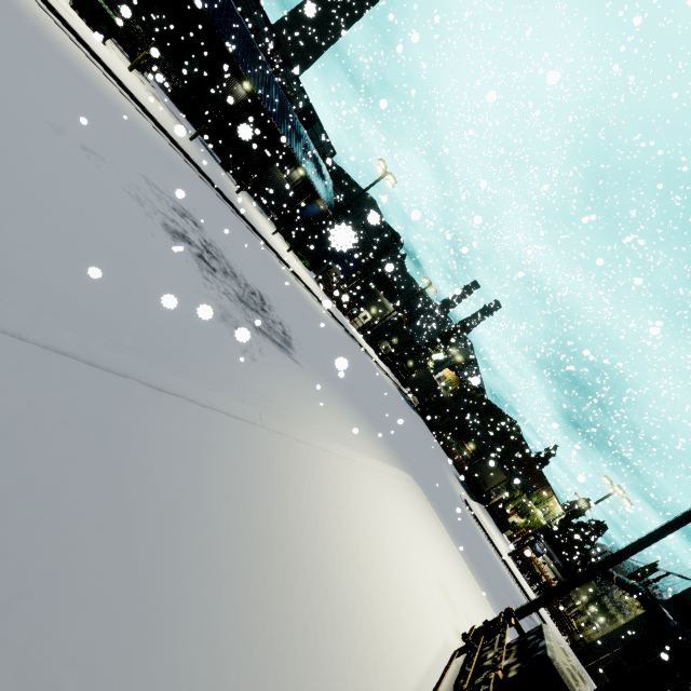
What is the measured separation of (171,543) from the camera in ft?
9.60

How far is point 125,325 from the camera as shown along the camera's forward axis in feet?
15.4

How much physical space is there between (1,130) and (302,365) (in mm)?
8153

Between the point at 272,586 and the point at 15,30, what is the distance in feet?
41.8

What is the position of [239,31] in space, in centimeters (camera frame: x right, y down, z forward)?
(-834, -2460, 2709)

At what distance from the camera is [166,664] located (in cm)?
234

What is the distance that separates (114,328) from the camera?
446cm

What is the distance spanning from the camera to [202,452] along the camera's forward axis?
13.0ft

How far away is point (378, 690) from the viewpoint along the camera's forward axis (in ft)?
13.3

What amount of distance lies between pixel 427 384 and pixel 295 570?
124 ft

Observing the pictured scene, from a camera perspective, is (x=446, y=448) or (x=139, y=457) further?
(x=446, y=448)

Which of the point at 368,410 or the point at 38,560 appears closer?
the point at 38,560

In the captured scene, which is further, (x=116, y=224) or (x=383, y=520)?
(x=383, y=520)

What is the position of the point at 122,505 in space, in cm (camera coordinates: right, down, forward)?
(-178, 128, 276)

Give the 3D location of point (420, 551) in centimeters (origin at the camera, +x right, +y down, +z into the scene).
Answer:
(190, 522, 877)

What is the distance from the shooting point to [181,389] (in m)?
4.34

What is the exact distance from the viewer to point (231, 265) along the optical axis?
37.6ft

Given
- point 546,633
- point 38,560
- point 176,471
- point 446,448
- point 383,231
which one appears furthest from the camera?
point 446,448

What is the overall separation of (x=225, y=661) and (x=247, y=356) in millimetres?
5628

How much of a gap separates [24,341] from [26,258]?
164 cm

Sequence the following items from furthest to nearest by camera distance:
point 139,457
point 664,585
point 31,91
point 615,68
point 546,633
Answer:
1. point 664,585
2. point 615,68
3. point 31,91
4. point 546,633
5. point 139,457

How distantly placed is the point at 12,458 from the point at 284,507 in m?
3.14

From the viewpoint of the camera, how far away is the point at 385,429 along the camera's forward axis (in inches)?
680
